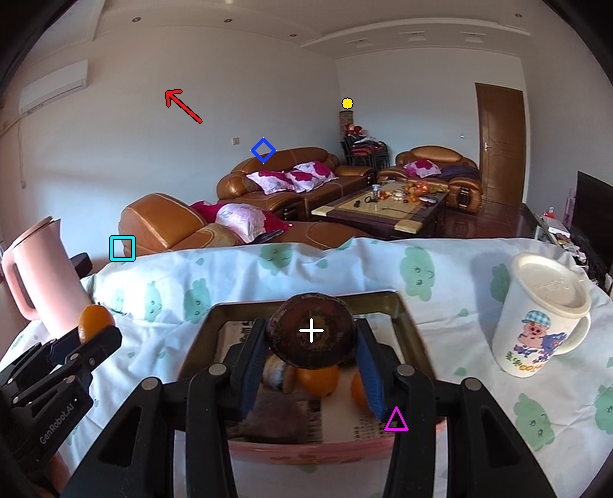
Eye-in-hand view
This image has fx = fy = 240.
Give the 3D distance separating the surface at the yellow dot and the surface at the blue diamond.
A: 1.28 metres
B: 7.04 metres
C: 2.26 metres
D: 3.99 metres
C

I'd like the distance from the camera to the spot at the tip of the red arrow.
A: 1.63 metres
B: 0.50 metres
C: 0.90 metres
A

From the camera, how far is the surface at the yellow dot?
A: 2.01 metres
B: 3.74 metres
B

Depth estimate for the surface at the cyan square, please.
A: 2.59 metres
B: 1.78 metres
B

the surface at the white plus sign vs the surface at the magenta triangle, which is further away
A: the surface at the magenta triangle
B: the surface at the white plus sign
B

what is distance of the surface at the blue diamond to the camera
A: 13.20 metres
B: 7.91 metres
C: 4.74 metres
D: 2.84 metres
D

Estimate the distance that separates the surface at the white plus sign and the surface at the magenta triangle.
0.06 metres.

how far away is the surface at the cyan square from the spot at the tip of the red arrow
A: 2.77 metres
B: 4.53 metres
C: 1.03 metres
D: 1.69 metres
D

